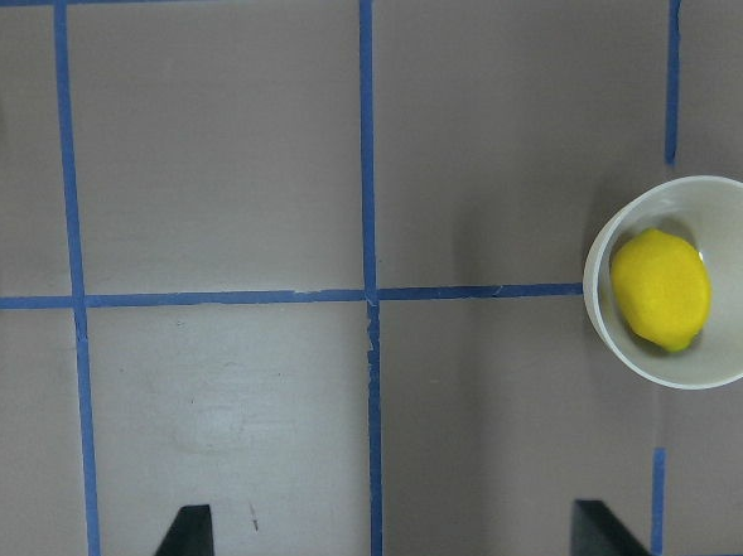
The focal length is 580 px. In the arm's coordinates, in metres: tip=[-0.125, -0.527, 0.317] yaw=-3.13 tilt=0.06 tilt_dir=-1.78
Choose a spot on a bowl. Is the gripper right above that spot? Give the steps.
Bowl: pixel (699, 208)
Going straight down, the gripper lands at: (355, 354)
Offset right in the picture ≈ 0.262 m
Offset up in the picture ≈ 0.110 m
Picture right, in the arm's axes = (cos(yaw), sin(yaw)) = (cos(-3.13), sin(-3.13)) = (-1.000, -0.012)
Picture up, in the arm's axes = (-sin(yaw), cos(yaw)) = (0.012, -1.000)
Move = offset right × picture right + offset up × picture up = 0.262 × (-1.000, -0.012) + 0.110 × (0.012, -1.000) = (-0.261, -0.113) m
Goal = tip + move = (-0.125, -0.527) + (-0.261, -0.113) = (-0.386, -0.640) m
Distance to move = √((-0.261)² + (-0.113)²) = 0.284 m
Lined up (within 0.02 m)? 0.284 ≥ 0.02, so no
